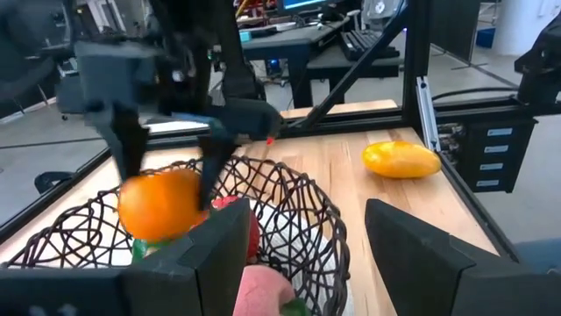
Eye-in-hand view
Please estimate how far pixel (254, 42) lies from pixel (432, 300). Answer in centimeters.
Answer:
110.9 cm.
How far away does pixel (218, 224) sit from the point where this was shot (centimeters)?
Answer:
8.1 cm.
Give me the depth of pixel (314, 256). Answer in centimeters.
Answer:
31.7 cm.
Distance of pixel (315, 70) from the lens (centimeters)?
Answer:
94.3 cm.
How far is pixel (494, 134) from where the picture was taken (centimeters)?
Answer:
63.9 cm.
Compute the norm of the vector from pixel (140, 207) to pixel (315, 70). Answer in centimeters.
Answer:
81.5 cm.
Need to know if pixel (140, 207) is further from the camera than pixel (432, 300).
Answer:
Yes.
